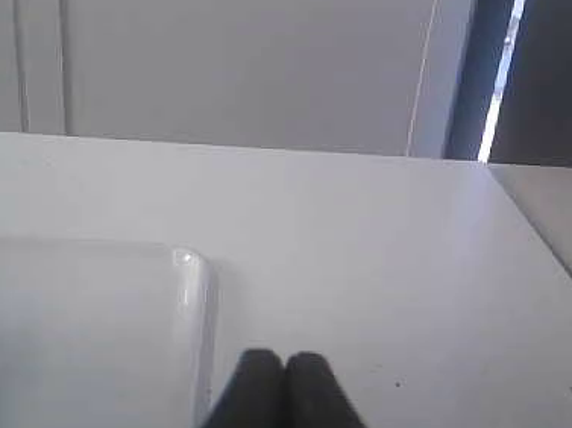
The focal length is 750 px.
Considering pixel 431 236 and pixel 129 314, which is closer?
pixel 129 314

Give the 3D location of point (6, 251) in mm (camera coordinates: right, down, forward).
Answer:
(-193, 26, 518)

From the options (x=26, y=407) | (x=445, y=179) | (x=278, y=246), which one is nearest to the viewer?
(x=26, y=407)

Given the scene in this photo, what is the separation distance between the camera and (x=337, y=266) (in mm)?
541

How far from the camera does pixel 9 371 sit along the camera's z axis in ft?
1.328

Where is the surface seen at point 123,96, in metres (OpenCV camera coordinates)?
(-0.173, -0.126, 0.798)

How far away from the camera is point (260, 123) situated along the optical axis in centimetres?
81.8

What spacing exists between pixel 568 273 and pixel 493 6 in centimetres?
34.1

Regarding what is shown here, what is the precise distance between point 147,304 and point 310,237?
152 millimetres

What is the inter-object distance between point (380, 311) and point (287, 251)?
0.094 meters

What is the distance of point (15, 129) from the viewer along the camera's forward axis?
0.796m

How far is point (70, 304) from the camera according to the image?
0.467 metres

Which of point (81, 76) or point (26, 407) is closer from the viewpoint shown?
point (26, 407)

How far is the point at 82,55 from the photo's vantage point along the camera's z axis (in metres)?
0.776

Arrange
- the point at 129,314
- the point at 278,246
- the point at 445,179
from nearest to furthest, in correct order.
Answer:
1. the point at 129,314
2. the point at 278,246
3. the point at 445,179

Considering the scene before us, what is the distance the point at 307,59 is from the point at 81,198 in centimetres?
30.6

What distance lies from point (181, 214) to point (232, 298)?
12.5 centimetres

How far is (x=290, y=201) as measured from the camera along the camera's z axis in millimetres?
634

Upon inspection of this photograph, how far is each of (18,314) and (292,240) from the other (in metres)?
0.207

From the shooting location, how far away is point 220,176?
0.666 meters

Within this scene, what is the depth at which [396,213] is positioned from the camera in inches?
24.71

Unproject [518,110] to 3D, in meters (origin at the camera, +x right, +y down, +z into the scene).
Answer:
(0.254, -0.114, 0.823)

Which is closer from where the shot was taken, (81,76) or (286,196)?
(286,196)
